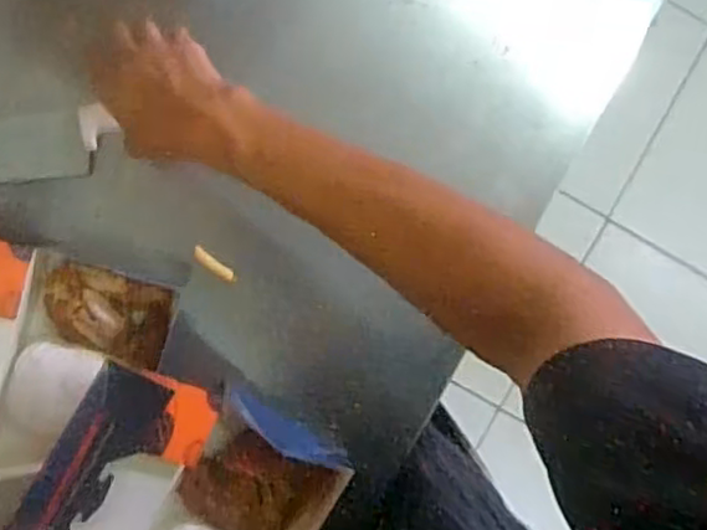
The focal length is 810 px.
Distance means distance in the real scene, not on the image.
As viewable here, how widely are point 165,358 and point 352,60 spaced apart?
0.927 ft

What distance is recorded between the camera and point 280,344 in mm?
644

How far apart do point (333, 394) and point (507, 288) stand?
0.266 m

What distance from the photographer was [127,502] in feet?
1.771

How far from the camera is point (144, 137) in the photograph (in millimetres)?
521

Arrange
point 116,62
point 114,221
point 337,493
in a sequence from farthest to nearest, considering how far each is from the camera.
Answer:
point 114,221 → point 337,493 → point 116,62

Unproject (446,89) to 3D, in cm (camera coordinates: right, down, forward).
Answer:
(7.2, -13.9, 64.9)

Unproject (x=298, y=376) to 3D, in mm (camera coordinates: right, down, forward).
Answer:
(-44, 88, 640)

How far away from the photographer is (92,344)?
1.892 feet

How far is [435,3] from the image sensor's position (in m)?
0.647

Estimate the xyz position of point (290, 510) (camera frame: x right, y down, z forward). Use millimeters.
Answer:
(-49, 186, 616)

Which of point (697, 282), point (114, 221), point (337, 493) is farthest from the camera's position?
point (697, 282)

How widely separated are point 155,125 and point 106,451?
0.212m

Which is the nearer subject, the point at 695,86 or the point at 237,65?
the point at 237,65

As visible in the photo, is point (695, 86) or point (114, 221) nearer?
point (114, 221)

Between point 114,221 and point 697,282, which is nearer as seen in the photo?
point 114,221

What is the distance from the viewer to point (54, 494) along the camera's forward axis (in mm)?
500

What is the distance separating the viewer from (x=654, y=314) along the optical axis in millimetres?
1515

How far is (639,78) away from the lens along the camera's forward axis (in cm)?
154.6

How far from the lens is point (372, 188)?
43.8 centimetres

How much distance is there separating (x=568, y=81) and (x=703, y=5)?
1020mm

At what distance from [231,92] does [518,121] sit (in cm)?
25.4
